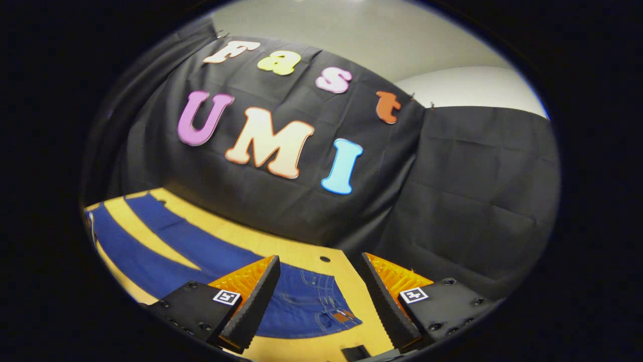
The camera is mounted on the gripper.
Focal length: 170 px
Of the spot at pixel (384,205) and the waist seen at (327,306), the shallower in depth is the waist seen at (327,306).
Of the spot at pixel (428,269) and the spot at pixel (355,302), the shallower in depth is the spot at pixel (355,302).
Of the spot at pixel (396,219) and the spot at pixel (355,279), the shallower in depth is the spot at pixel (355,279).
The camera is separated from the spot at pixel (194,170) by 23 inches.
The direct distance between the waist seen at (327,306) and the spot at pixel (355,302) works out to 5 inches.
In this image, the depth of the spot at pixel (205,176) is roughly 24 inches.
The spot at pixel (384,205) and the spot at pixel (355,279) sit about 22 inches from each other.
